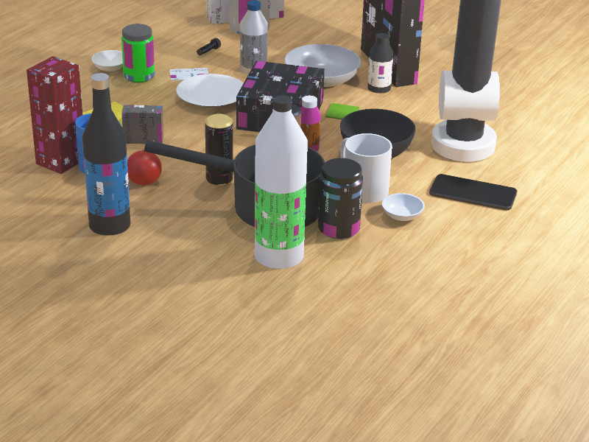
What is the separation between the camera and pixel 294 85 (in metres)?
2.665

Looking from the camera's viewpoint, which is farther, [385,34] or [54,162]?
[385,34]

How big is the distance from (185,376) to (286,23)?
1.339 m

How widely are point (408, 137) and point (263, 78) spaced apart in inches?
13.36

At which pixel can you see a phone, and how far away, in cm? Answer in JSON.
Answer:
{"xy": [473, 191], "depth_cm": 246.0}

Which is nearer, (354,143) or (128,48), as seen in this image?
(354,143)

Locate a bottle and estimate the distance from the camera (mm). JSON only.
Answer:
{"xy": [311, 121], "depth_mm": 2547}

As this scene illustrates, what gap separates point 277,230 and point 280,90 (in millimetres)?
527

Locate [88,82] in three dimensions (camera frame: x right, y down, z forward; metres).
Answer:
(-0.455, -0.305, 2.824)

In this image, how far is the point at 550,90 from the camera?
284.4 centimetres

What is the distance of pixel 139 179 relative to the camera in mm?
2435

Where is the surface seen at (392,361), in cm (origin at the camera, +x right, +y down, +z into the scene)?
(15.6, 22.4, 203.7)

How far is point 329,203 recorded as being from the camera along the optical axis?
228.6 centimetres

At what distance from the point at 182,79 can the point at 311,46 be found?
308 millimetres

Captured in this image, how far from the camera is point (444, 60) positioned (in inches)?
116.52

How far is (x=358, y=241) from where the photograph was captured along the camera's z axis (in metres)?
2.321

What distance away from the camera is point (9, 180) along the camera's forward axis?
2470 millimetres

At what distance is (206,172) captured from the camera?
2469mm

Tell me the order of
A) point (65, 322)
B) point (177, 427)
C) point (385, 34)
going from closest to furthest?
point (177, 427), point (65, 322), point (385, 34)
